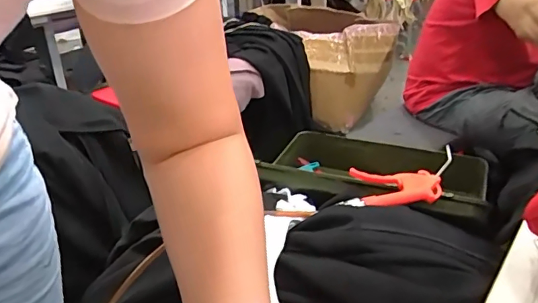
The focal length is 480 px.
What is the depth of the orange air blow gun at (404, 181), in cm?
70.3
